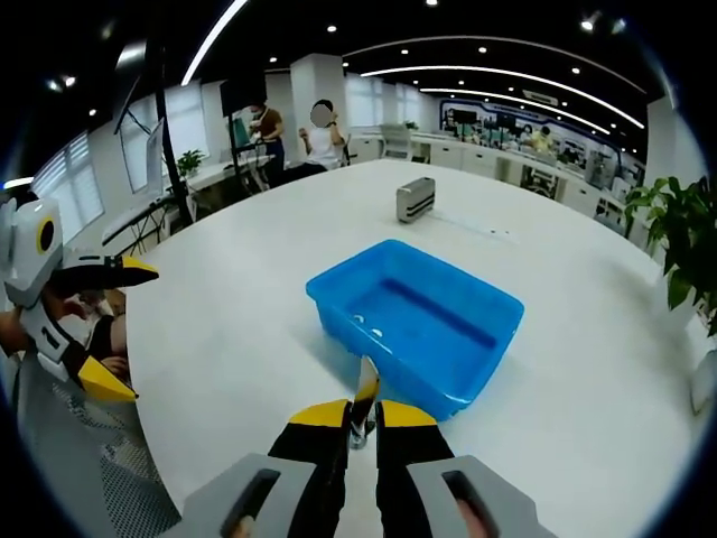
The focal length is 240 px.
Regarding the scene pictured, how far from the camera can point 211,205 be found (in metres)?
2.008

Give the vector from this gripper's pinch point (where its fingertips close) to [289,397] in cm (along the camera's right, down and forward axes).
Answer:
(-6.4, 3.2, 5.2)

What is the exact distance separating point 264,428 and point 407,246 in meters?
0.225

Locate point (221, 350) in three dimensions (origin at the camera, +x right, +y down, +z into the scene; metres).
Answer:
(-0.149, 0.069, 0.214)

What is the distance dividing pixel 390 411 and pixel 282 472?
0.053 meters

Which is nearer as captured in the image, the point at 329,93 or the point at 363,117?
the point at 329,93

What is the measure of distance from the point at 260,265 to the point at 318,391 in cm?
22.9

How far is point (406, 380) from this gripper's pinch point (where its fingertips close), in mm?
39

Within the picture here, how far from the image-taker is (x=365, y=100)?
13.031 ft

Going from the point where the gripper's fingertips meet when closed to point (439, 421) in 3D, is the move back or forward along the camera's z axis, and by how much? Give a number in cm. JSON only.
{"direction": "forward", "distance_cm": 2.9}

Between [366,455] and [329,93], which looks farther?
[329,93]

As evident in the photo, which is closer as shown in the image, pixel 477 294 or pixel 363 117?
pixel 477 294

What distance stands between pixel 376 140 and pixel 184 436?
3.033 meters

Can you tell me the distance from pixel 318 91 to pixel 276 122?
56.14 inches

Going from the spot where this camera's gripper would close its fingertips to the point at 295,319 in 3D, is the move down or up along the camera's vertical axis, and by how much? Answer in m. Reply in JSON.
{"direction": "up", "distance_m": 0.024}

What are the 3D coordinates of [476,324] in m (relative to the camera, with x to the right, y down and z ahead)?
(0.115, 0.039, 0.215)

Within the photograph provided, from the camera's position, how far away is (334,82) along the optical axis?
2608 millimetres

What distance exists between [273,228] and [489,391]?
448 millimetres

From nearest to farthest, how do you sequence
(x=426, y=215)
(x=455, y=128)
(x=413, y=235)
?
(x=413, y=235) < (x=426, y=215) < (x=455, y=128)

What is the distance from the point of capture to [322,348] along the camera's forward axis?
0.714 ft

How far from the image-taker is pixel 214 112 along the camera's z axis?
263.0 centimetres

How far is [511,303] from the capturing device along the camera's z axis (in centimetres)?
17.9

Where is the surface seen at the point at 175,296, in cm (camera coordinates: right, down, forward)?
(-29.2, 1.7, 28.7)

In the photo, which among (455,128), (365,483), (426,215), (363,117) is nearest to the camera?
(365,483)

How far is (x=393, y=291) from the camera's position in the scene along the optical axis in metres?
0.270

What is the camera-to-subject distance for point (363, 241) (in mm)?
376

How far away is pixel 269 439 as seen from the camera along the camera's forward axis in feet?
0.478
